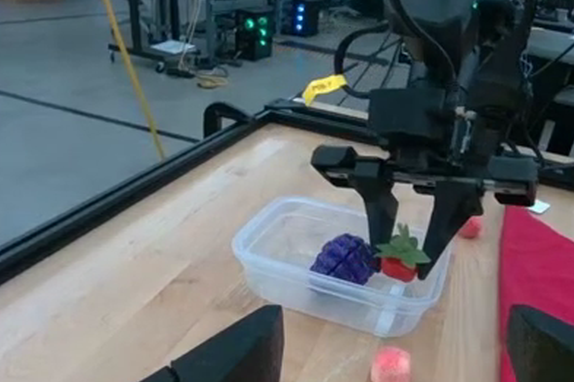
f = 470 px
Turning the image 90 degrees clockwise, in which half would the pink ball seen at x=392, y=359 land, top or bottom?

Bottom

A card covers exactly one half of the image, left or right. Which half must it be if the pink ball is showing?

Left

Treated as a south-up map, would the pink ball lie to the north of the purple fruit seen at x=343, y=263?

Yes

